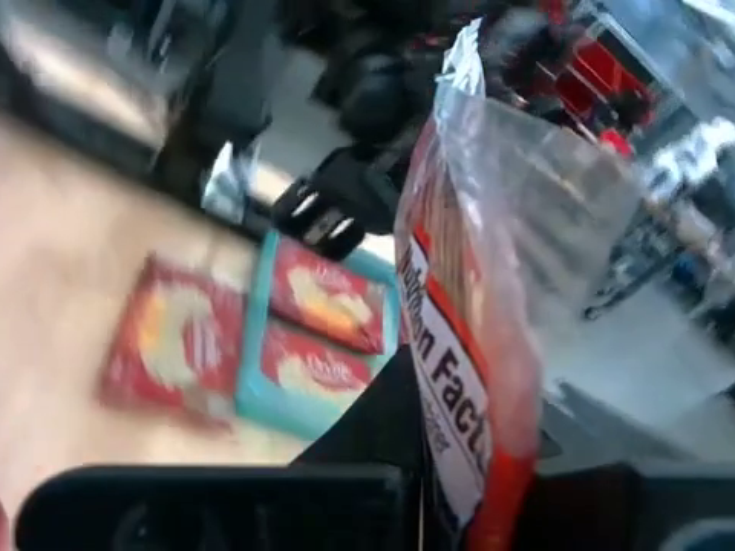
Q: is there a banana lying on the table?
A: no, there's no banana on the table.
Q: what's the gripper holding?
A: a clear and red plastic food packet
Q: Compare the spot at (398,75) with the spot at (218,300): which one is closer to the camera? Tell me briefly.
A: The spot at (398,75) is closer to the camera.
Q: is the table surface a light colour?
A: yes, it's a pale beige.
